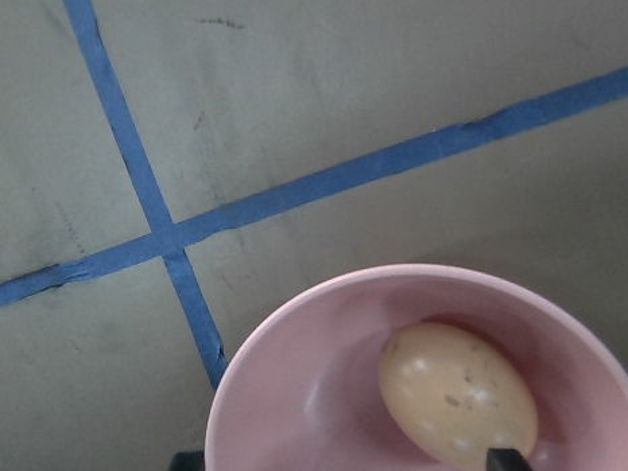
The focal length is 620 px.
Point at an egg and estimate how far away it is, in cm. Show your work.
Pixel: (454, 393)
Edges: (413, 441), (500, 354)
Apparent size = √((500 - 413)² + (441 - 354)²) = 123 px
Physical size ≈ 3.9 cm
Depth = focal length · physical size / apparent size = 620 · 3.9 / 123 = 19.7 cm
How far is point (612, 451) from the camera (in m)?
0.179
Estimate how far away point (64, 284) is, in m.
0.249
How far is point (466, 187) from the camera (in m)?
0.215
